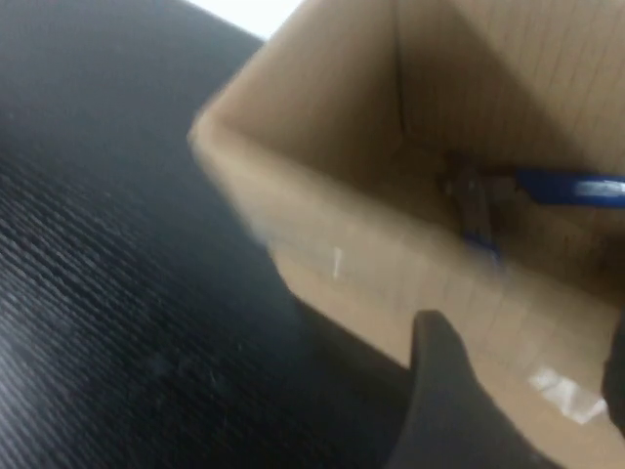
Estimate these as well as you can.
depth from camera for the spot at pixel (x=153, y=309) Answer: 11.4 in
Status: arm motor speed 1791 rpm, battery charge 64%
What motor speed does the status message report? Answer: 1791 rpm
Is the point at (x=532, y=193) at a shallower depth than the spot at pixel (x=193, y=146)? True or false? Answer: true
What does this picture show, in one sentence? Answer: It shows a blurry close-up of an open cardboard box holding a blue item, with dark gripper fingers in front of it.
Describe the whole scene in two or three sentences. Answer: An open brown cardboard box sits on a dark, ribbed surface, with a blue object and a darker, thin object inside it. Dark gripper fingers reach in from the lower right, and a bit of clear or whitish tape is stuck to the box's outer side. The picture is somewhat blurry, and a bright white patch shows at the top edge.
In this image, which is closer: the spot at pixel (x=108, y=362) or the spot at pixel (x=238, y=170)? Answer: the spot at pixel (x=238, y=170)
